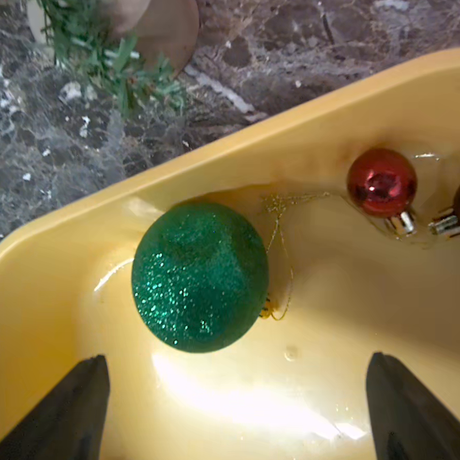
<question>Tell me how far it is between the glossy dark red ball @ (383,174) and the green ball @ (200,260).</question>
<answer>8.0 cm</answer>
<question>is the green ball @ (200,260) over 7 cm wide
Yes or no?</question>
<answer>no</answer>
